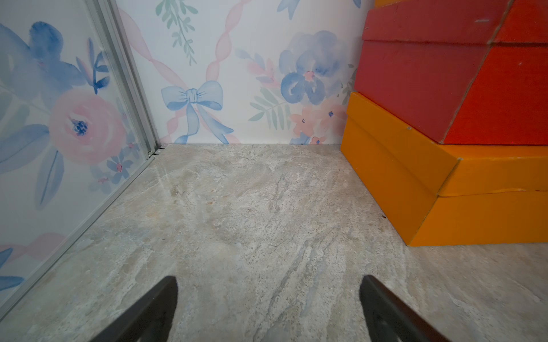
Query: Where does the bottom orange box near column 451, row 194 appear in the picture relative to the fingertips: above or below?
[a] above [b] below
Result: a
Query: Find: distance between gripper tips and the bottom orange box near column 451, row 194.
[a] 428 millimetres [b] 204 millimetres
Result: b
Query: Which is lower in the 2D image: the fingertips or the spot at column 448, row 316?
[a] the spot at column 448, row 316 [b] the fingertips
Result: a
